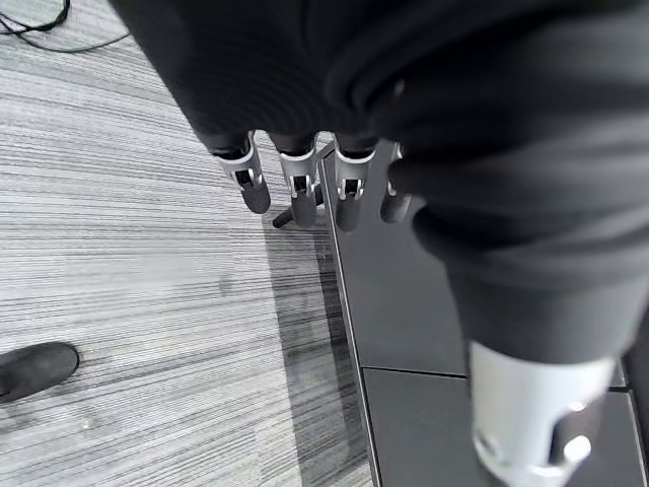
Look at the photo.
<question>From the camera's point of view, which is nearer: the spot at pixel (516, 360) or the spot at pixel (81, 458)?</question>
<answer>the spot at pixel (516, 360)</answer>
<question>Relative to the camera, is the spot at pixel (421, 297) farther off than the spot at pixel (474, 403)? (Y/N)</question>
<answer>Y</answer>
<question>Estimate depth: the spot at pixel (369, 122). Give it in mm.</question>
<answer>Approximately 72 mm.</answer>
